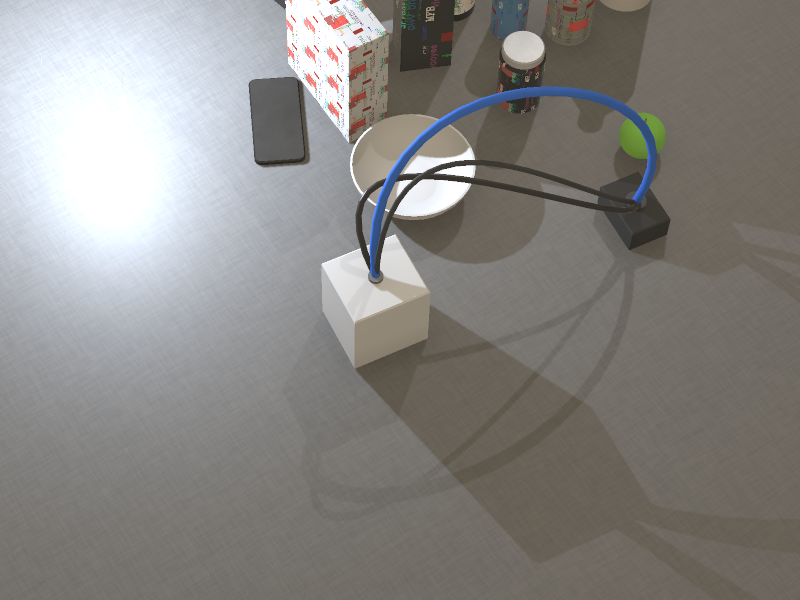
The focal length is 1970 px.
**What's the length of the vector from the phone located at (276, 121) to the jar located at (521, 69)?**
Around 0.35 metres.

**distance from point (387, 289) to the bowl located at (388, 148)?**
Around 0.32 metres.

**distance from the box located at (340, 60) to point (217, 427)?**
Around 0.52 metres.

**distance from camera to point (590, 398)?**
Around 2.57 metres.

**How far would I have to move to get from point (590, 398) to point (569, 598) in a straight line?**
Around 0.28 metres.

